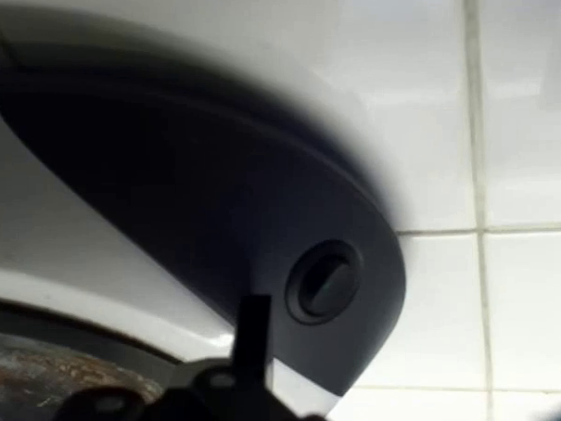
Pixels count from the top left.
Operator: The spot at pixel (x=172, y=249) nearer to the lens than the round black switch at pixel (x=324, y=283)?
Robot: yes
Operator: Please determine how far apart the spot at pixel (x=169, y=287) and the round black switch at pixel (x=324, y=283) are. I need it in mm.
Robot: approx. 43 millimeters
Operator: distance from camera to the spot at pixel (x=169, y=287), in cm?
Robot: approx. 15.4 centimeters
